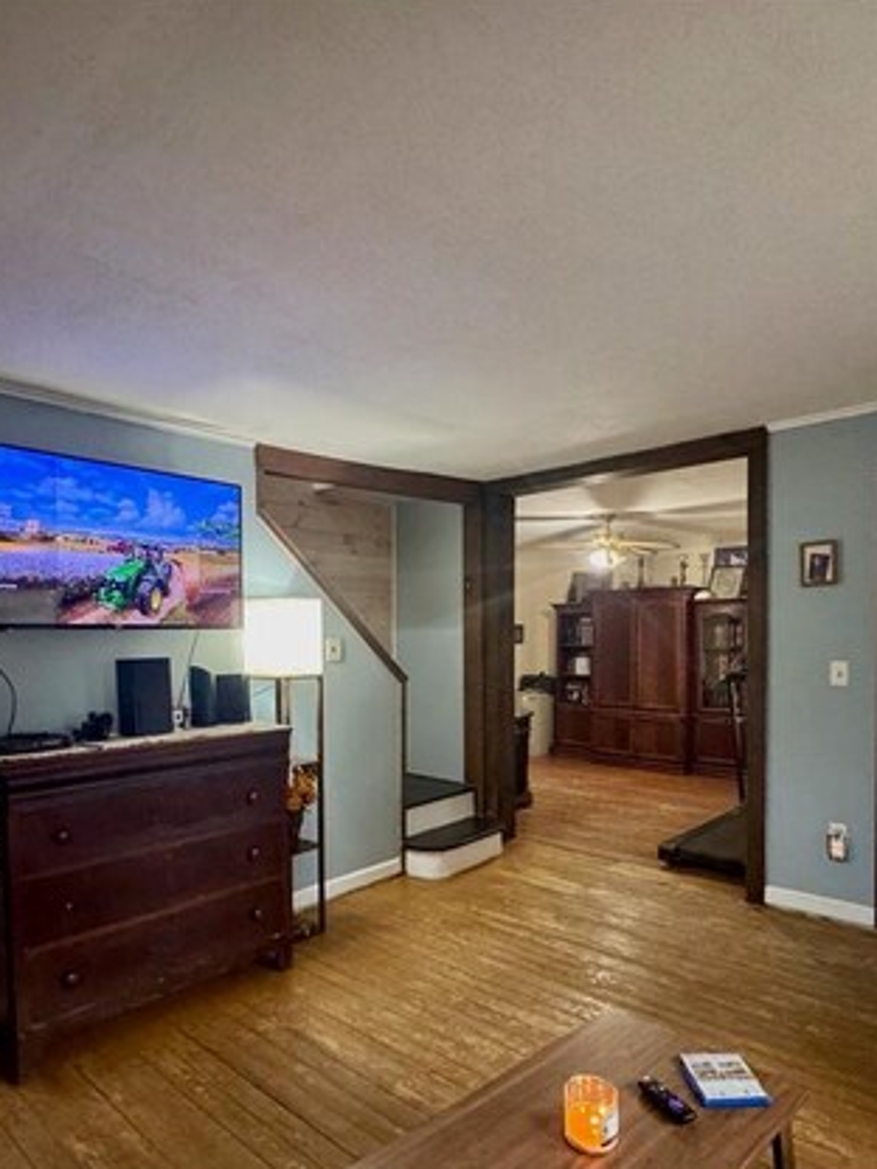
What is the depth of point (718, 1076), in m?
1.499
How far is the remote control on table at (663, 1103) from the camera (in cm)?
142.8
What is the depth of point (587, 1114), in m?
1.334
